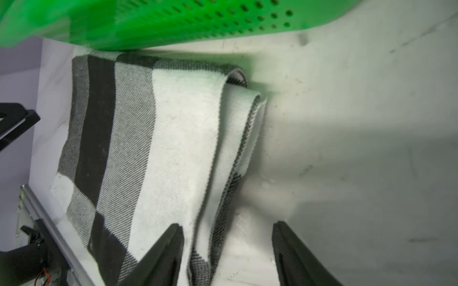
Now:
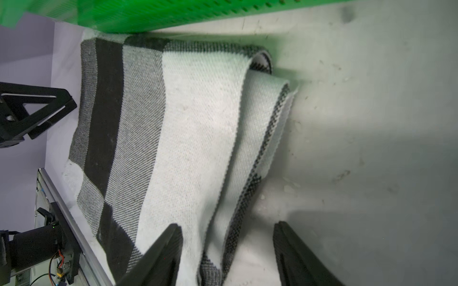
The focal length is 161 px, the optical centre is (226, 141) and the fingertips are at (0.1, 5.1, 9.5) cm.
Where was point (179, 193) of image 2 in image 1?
[170, 196]
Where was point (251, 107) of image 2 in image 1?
[229, 115]
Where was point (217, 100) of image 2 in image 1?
[201, 110]
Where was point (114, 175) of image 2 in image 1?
[105, 184]
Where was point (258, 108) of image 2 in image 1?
[235, 116]
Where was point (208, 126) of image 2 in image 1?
[194, 132]
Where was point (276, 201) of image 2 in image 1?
[255, 196]
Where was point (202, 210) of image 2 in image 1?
[190, 209]
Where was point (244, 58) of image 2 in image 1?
[221, 75]
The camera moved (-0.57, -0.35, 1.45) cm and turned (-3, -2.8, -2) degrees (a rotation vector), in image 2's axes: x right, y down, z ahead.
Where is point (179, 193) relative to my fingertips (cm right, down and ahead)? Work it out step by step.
Match in image 1: (170, 196)
Lens distortion: small
With the camera's turn undone = (170, 196) rotated by (3, 2.8, 2) degrees = (178, 184)
Shift in y = 184 - 193 = -9 px, too small to triangulate
Estimated depth: about 12.5 cm
Right of the camera: about -3.6 cm
Down from the camera: about 3.8 cm
Offset = (right, down, depth) - fingertips = (-3.6, 3.8, 12.5) - (0.1, 5.1, 9.5) = (-3.7, -1.3, 3.0) cm
Would closing now pinch that exact spot? no
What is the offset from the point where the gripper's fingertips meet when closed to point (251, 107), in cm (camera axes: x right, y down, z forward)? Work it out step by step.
Match in image 1: (229, 115)
Lens distortion: small
With the camera's turn undone = (229, 115) rotated by (3, 2.8, 2) degrees = (238, 106)
Shift in x = 238 - 251 = -13 px
Pixels from centre = 238 - 226 = 12 px
Depth = (focal length * move right - pixels from centre * move ahead) / shift = (161 * (-0.57) - 12 * 1.45) / (-13) = (-91.77 - 17.4) / (-13) = -109.17 / (-13) = 8.4 cm
Right of the camera: about 1.3 cm
Down from the camera: about -1.6 cm
Offset = (right, down, depth) - fingertips = (1.3, -1.6, 8.4) - (0.1, 5.1, 9.5) = (1.2, -6.7, -1.1) cm
Would closing now pinch that exact spot? no
